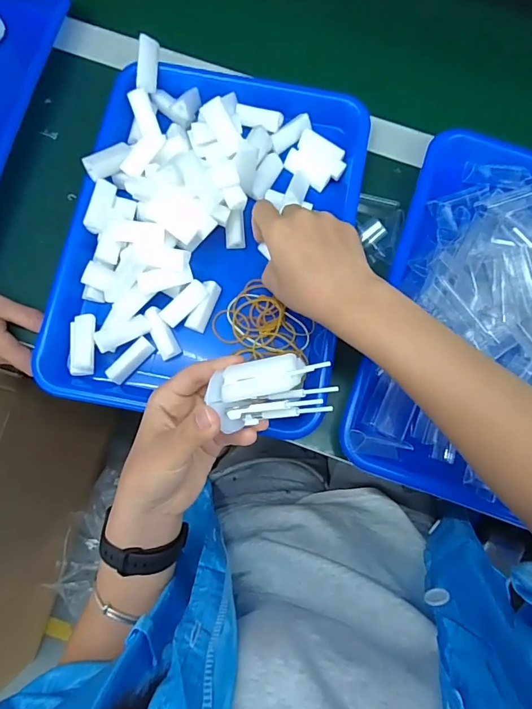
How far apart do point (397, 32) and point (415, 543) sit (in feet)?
2.750

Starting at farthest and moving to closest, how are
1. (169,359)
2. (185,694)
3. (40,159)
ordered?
(40,159)
(169,359)
(185,694)

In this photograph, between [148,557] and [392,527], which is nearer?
[148,557]

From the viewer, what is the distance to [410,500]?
0.522 metres

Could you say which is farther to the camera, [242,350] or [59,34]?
[59,34]

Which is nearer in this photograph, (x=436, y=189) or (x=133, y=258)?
(x=133, y=258)

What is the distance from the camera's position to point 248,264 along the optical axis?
0.411 metres

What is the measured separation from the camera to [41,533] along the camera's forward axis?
73.5cm

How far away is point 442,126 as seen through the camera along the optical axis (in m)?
0.850

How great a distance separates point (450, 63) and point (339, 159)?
566mm

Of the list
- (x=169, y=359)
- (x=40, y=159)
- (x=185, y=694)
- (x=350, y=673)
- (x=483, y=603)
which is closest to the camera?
(x=185, y=694)

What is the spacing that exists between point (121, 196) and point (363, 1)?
64.9 centimetres

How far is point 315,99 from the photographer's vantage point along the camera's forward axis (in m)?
0.427

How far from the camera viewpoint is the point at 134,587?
1.107 ft

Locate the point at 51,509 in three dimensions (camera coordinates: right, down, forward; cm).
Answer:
(-36.9, 26.6, 74.9)

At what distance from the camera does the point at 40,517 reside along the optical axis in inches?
28.53

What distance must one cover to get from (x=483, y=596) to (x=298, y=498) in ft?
0.771

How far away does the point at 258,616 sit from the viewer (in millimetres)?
309

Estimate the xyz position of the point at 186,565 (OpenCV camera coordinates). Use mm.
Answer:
(-65, 172, 356)

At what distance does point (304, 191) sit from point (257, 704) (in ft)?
1.283

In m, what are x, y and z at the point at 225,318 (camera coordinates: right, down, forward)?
(-0.037, -0.033, 0.399)

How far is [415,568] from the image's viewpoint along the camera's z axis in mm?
428

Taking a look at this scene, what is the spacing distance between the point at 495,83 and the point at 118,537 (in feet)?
3.069
